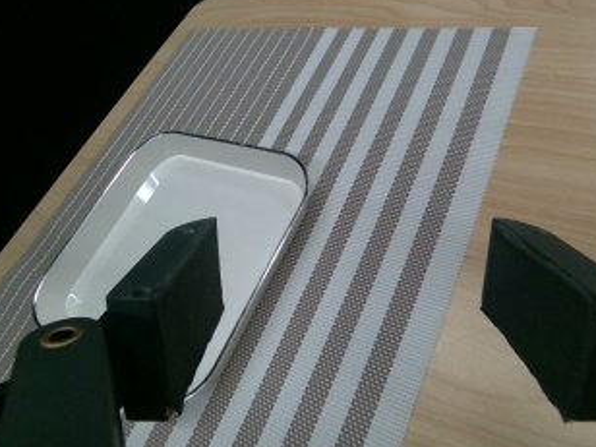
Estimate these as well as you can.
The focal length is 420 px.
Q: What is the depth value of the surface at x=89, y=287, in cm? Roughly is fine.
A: Roughly 28 cm.
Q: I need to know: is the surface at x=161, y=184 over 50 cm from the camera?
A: No.
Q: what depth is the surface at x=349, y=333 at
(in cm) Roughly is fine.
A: I'd estimate 20 cm.
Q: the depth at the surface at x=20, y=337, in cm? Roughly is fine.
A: The depth is 28 cm.
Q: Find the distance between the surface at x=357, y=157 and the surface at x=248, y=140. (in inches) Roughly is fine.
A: 3 in or so.
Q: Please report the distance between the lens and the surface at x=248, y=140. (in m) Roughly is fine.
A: The depth is 0.29 m.
